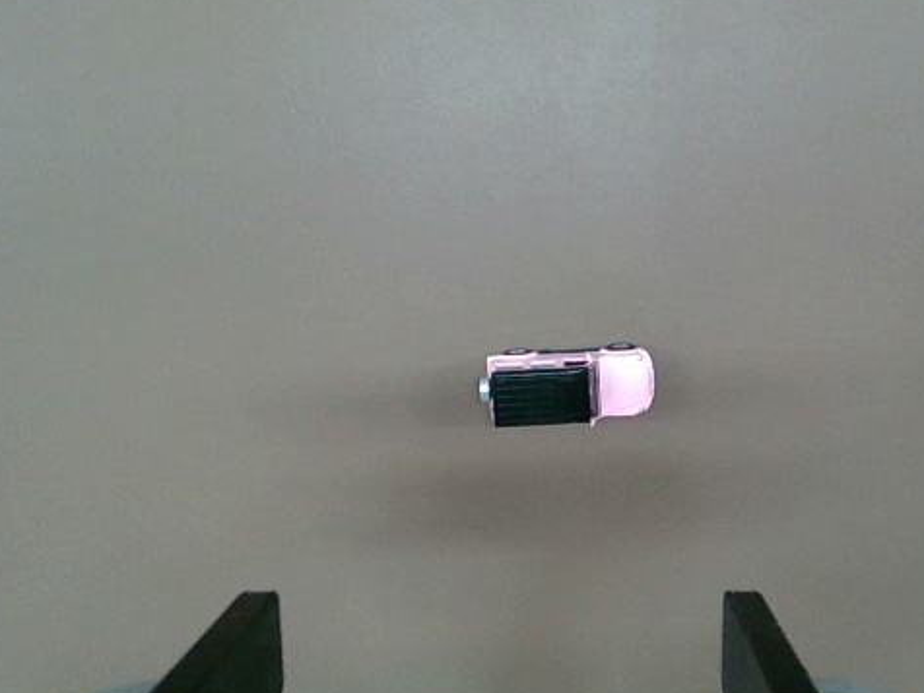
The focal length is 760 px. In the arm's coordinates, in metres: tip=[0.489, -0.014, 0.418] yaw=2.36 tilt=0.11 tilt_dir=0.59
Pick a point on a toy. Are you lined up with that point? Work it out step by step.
Toy: pixel (591, 383)
Going straight down, the gripper lands at: (549, 296)
Gap right in the image ≈ 0.030 m
Gap up in the image ≈ -0.056 m
Image right, in the arm's axes = (cos(yaw), sin(yaw)) = (cos(2.36), sin(2.36)) = (-0.710, 0.704)
Image up, in the arm's axes = (-sin(yaw), cos(yaw)) = (-0.704, -0.710)
Move = gap right · image right + gap up · image up = 0.030 · (-0.710, 0.704) + (-0.056) · (-0.704, -0.710) = (0.018, 0.061) m
Target = tip + move = (0.489, -0.014) + (0.018, 0.061) = (0.507, 0.047) m
Distance to move = √(0.018² + 0.061²) = 0.064 m
Lined up (within 0.02 m)? 0.064 ≥ 0.02, so no
